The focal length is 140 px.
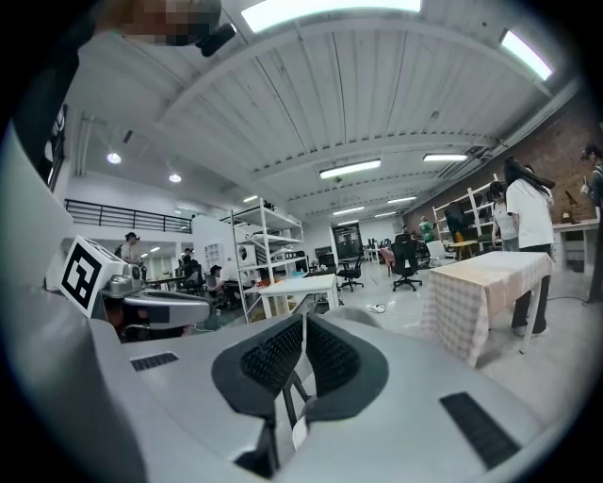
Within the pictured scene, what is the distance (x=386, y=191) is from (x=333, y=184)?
2.390 m

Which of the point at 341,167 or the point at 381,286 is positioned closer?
the point at 341,167

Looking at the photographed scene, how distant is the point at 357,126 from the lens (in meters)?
1.889

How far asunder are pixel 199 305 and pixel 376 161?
311.4 cm

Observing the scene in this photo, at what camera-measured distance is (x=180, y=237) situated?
18.513 ft

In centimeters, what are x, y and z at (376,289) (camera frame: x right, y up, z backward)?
(168.7, -110.6, -313.9)

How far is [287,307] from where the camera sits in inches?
80.39

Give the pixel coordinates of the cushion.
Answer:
(300, 432)

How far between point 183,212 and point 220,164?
19.593 feet

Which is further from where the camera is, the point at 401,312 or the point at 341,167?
the point at 341,167

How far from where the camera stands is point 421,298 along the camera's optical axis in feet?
6.561

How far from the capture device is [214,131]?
152.8 cm

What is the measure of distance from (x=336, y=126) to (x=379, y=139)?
90.7cm

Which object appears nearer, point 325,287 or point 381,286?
point 325,287

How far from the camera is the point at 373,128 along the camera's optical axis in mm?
1916

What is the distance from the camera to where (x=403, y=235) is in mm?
2509

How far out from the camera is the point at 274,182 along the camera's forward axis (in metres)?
3.387

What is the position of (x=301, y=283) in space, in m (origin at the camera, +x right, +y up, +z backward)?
(-0.059, -0.489, -1.687)
